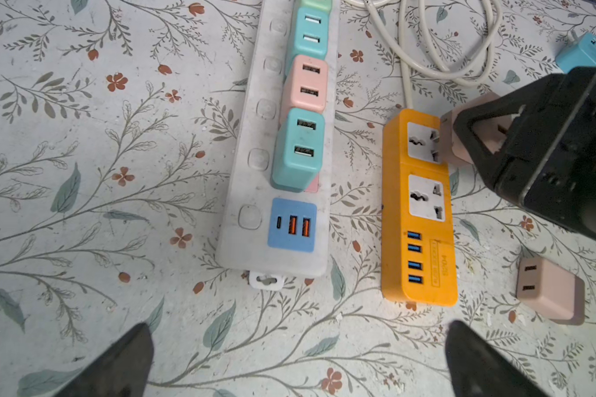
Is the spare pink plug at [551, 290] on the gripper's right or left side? right
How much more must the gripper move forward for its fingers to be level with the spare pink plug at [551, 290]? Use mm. 122
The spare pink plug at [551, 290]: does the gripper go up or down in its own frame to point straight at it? down
